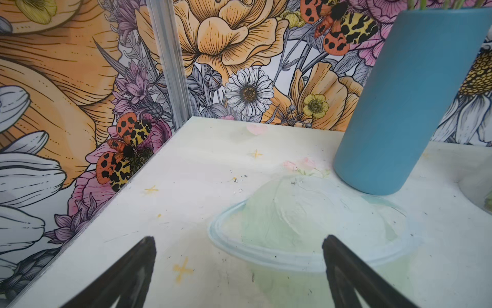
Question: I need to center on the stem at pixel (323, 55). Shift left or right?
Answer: right

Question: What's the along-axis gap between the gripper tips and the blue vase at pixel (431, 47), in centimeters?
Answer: 12.7

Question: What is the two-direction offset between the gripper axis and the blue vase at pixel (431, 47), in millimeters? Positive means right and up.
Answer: [183, 94]

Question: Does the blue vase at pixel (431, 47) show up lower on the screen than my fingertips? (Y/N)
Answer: N

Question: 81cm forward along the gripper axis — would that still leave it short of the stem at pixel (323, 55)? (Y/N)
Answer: N

